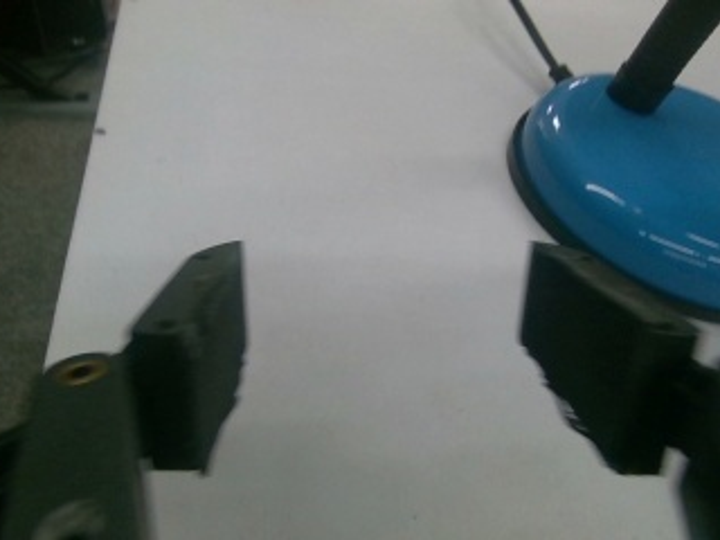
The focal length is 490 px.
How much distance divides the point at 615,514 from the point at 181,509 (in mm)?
111

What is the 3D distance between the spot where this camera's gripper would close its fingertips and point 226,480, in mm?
63

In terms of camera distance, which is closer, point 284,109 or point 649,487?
point 649,487

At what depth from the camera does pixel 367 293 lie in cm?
16.3

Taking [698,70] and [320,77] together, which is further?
[698,70]

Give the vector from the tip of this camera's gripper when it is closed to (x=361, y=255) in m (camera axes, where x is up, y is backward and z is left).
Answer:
(0.007, -0.061, 0.004)

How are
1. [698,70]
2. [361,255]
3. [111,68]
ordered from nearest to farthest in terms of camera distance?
1. [361,255]
2. [111,68]
3. [698,70]

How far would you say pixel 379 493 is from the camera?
0.12m

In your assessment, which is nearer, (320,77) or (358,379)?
(358,379)

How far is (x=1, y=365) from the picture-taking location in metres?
0.80

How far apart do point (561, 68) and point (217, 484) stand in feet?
0.86

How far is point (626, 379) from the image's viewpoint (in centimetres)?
7.4

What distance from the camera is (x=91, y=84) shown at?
1.30 m

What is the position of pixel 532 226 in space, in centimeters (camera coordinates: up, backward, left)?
(1.8, -20.0, -6.9)

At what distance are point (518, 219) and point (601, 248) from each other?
32 mm

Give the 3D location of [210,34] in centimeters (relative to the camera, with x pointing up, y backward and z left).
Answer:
(12.5, -25.4, 8.0)

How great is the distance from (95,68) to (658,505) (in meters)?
1.60

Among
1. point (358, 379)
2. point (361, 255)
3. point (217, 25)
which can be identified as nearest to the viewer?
point (358, 379)

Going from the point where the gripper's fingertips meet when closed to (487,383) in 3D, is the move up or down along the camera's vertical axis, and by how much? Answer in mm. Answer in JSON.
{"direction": "down", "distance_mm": 32}

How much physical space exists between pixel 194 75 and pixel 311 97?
0.186 feet

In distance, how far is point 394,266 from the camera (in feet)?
0.57

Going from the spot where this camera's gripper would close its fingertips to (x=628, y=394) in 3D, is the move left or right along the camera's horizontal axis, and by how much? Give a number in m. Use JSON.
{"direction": "right", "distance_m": 0.035}

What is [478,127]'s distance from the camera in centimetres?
24.0

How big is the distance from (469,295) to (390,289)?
0.091 feet

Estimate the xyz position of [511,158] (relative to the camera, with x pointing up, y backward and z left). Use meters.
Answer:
(0.050, -0.221, -0.067)

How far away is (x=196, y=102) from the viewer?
21.4 centimetres

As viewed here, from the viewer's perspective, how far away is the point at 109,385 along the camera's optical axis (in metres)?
0.06
